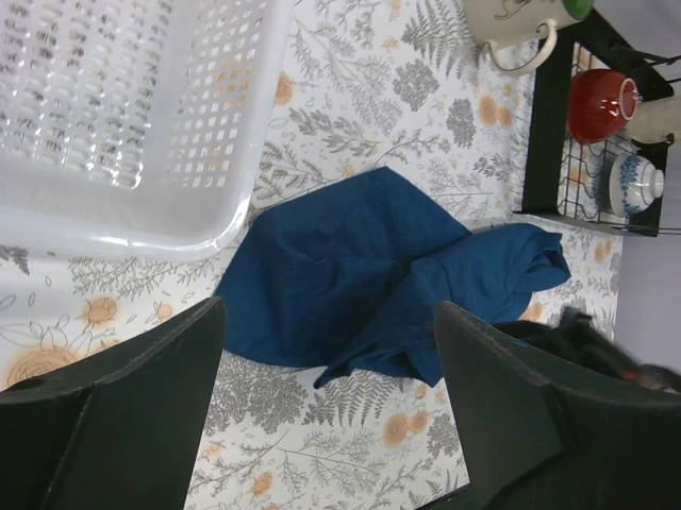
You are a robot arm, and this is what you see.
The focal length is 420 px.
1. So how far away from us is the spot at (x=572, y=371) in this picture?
85 mm
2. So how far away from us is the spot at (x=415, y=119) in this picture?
475 mm
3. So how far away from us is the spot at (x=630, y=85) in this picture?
603 mm
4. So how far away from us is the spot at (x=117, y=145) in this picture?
296 mm
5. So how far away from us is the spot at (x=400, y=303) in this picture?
401 mm
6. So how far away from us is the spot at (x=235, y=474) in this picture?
374 mm
